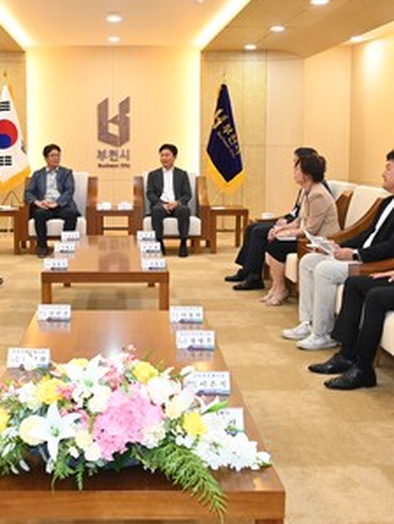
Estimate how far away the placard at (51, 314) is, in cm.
344.2
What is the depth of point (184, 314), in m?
3.397
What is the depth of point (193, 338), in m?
2.701
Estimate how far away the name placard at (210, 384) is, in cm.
246.2
